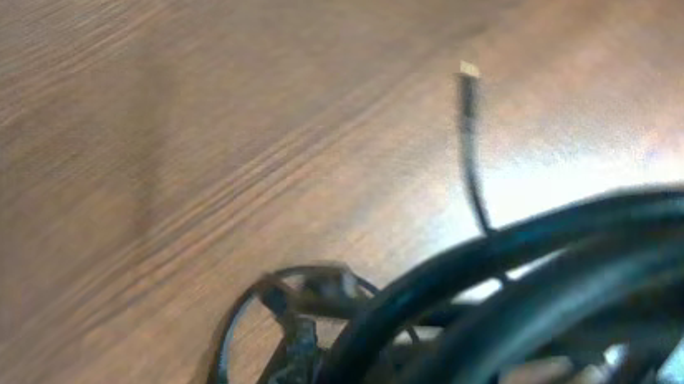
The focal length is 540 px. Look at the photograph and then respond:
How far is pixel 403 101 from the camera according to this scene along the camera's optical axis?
1.551 ft

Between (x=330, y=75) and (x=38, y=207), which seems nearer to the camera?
(x=38, y=207)

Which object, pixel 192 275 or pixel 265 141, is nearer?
pixel 192 275

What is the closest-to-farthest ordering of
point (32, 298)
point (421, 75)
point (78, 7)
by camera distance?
point (32, 298) → point (78, 7) → point (421, 75)

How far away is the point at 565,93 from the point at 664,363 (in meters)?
0.253

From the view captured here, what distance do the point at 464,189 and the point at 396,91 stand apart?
0.344ft

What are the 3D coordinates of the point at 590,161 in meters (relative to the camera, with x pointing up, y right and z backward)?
(0.030, 0.237, -0.512)

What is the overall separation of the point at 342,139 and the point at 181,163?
13.2 cm

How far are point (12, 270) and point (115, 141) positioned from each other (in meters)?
0.114

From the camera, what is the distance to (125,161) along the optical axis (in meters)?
0.408

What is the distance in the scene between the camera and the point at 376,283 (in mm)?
440

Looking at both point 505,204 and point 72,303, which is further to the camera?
point 505,204

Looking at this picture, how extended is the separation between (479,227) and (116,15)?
0.351 m

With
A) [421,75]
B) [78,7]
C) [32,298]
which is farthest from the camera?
[421,75]

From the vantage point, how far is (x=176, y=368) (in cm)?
39.5

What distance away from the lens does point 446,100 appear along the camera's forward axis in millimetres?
483

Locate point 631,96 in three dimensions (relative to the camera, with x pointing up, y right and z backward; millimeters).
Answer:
(96, 293, -536)

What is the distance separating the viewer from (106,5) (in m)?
0.422

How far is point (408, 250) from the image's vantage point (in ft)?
1.482

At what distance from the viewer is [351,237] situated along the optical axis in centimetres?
44.2

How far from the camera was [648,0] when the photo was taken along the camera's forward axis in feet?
1.846

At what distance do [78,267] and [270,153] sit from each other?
0.539ft

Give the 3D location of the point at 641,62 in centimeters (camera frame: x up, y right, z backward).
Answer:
(13.5, 31.0, -54.6)
